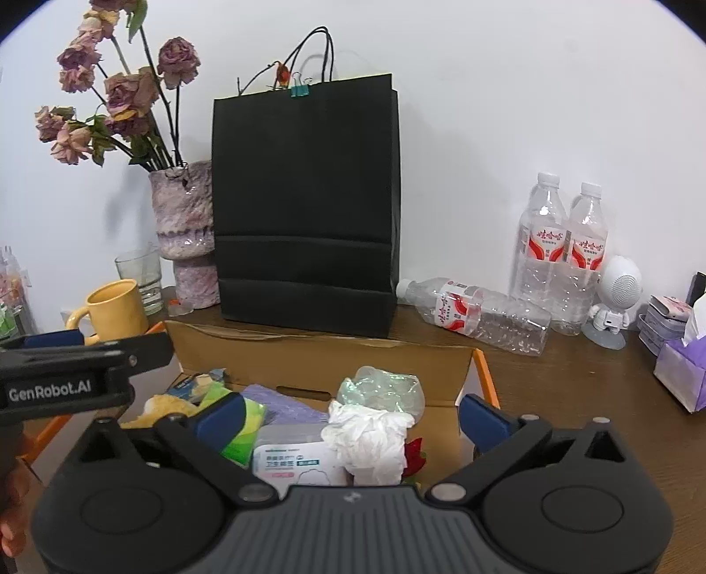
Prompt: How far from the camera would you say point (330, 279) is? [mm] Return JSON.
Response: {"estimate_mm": 420}

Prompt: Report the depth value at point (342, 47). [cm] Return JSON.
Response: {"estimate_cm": 36.9}

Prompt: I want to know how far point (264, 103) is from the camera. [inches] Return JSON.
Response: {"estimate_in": 13.7}

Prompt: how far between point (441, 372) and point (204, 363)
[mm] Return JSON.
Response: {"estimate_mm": 254}

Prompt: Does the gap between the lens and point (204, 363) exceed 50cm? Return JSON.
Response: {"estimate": false}

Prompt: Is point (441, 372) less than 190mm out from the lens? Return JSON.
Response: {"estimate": false}

